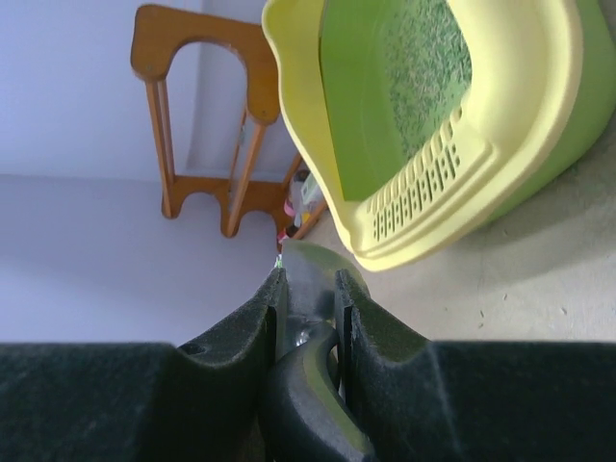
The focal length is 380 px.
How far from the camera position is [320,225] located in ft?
2.46

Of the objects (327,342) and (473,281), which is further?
(473,281)

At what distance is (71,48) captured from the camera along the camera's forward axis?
1.864 feet

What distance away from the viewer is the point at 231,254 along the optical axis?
3.057ft

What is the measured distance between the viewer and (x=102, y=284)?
0.83 meters

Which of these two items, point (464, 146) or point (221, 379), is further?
point (464, 146)

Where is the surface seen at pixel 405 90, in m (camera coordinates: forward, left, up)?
(0.443, -0.107, 0.171)

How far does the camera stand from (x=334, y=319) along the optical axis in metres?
0.14

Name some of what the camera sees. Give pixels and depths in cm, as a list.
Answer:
- litter box (539, 124): 18.1 cm

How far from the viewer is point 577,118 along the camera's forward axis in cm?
20.3

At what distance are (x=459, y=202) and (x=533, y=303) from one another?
0.379ft

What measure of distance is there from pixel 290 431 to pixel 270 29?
0.46m

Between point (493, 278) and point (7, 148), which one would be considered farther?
point (7, 148)

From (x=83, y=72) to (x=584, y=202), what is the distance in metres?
0.71

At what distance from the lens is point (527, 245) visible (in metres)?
0.29

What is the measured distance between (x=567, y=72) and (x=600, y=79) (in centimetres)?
5.7

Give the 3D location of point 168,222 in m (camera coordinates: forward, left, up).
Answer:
(0.911, 0.352, 0.032)

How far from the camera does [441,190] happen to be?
0.795 ft
